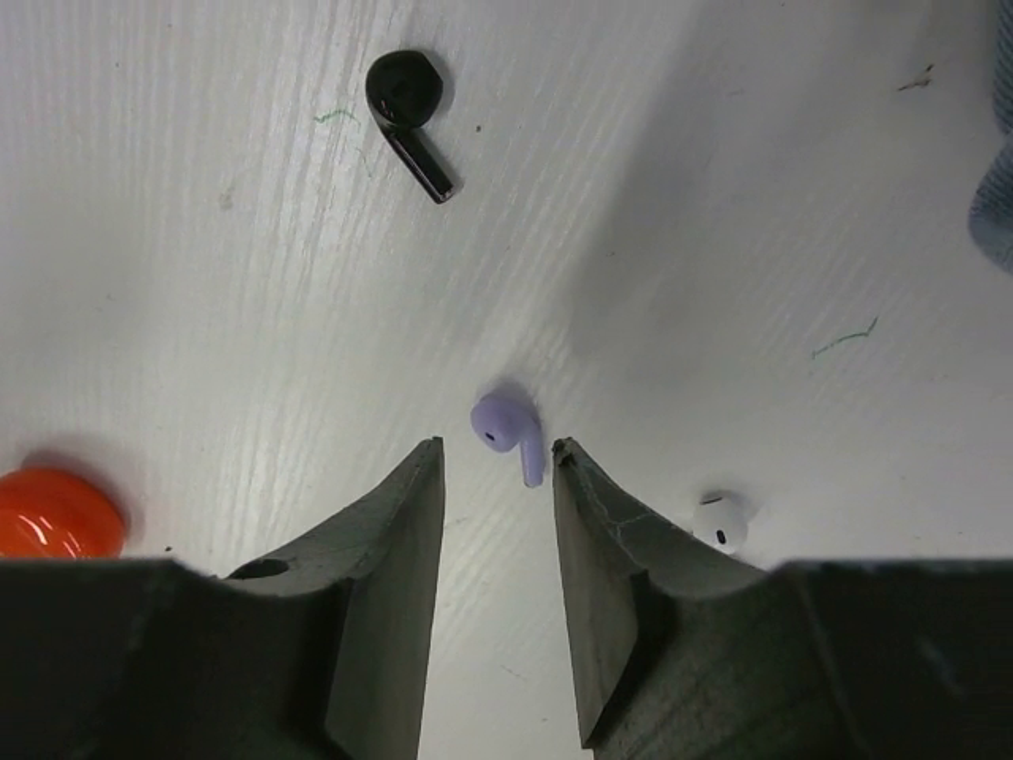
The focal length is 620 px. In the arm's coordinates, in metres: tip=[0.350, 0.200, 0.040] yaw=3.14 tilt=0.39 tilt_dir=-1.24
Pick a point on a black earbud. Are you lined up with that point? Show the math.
Black earbud: at (402, 79)
Going straight down, the gripper lands at: (513, 390)
Error right in the picture: about -0.022 m
Error up in the picture: about 0.079 m
Picture right, in the arm's axes = (cos(yaw), sin(yaw)) = (cos(3.14), sin(3.14)) = (-1.000, 0.002)
Picture up, in the arm's axes = (-sin(yaw), cos(yaw)) = (-0.002, -1.000)
Move = error right * picture right + error up * picture up = -0.022 * (-1.000, 0.002) + 0.079 * (-0.002, -1.000) = (0.022, -0.079) m
Target = tip + move = (0.350, 0.200) + (0.022, -0.079) = (0.372, 0.121) m
Distance to move = sqrt(0.022^2 + (-0.079)^2) = 0.082 m
Lined up (within 0.02 m)? 0.082 >= 0.02, so no
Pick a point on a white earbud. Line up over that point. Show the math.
White earbud: at (719, 518)
Going straight down, the gripper lands at: (513, 390)
Error right in the picture: about 0.063 m
Error up in the picture: about -0.037 m
Picture right, in the arm's axes = (cos(yaw), sin(yaw)) = (cos(3.14), sin(3.14)) = (-1.000, 0.002)
Picture up, in the arm's axes = (-sin(yaw), cos(yaw)) = (-0.002, -1.000)
Move = error right * picture right + error up * picture up = 0.063 * (-1.000, 0.002) + (-0.037) * (-0.002, -1.000) = (-0.063, 0.037) m
Target = tip + move = (0.350, 0.200) + (-0.063, 0.037) = (0.287, 0.237) m
Distance to move = sqrt((-0.063)^2 + 0.037^2) = 0.073 m
Lined up to begin with (within 0.02 m)? 0.073 >= 0.02, so no
